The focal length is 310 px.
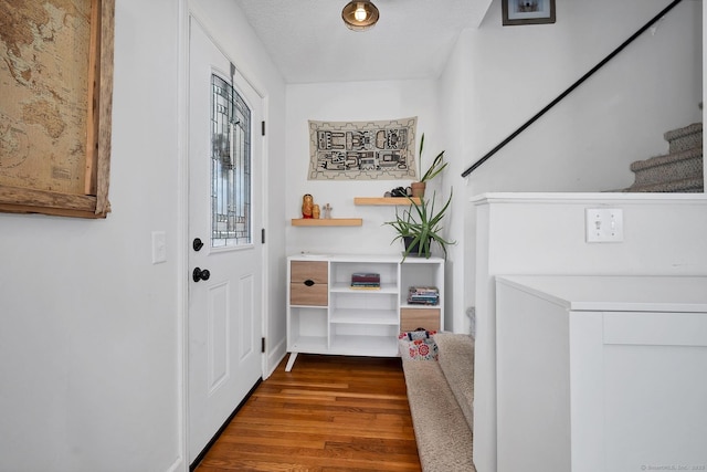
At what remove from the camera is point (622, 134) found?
2199mm

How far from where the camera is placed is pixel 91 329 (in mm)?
922

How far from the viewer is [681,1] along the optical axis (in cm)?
200

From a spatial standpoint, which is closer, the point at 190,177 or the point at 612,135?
the point at 190,177

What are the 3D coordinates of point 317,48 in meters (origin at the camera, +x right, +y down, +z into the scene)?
(-0.28, -1.46, 2.41)

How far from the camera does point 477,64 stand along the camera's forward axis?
2248mm

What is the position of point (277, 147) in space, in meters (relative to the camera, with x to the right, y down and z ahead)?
(-0.66, -0.77, 2.70)

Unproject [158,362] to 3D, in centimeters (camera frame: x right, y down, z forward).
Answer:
(-76, 49, 121)

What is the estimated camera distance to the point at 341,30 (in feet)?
7.23

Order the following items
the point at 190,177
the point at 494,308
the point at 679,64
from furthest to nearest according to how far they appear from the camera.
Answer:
the point at 679,64 → the point at 190,177 → the point at 494,308

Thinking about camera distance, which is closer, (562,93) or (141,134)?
(141,134)

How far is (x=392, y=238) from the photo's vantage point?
2.90 m

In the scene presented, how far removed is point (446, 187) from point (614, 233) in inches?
67.8

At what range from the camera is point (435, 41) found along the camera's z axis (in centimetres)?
233

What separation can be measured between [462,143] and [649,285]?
1.63m

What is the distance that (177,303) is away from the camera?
1.33 meters

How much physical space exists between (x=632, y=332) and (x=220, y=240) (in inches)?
68.0

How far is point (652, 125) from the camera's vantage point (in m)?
2.16

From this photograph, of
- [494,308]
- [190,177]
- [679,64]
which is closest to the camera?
[494,308]

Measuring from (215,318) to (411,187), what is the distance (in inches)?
73.7

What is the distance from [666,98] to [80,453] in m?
3.55

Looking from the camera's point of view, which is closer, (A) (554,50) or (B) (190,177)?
(B) (190,177)

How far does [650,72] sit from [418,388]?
8.70ft
